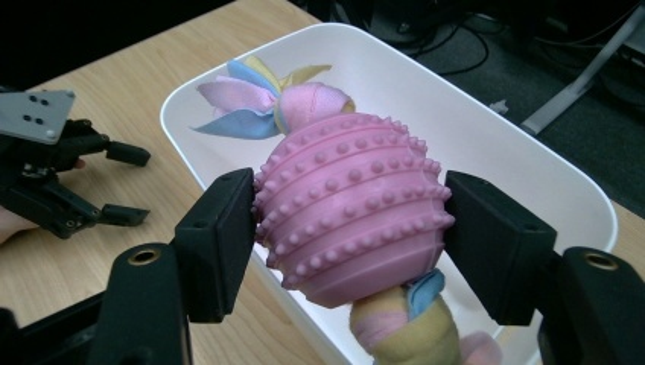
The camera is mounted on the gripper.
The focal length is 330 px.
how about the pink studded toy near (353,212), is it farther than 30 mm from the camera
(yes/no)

Yes.

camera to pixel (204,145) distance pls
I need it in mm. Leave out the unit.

278

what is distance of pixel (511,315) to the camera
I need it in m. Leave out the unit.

0.075

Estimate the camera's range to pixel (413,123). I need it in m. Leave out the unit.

0.291

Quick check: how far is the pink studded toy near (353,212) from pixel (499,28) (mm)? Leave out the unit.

2015

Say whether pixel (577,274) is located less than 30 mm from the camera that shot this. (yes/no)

No.

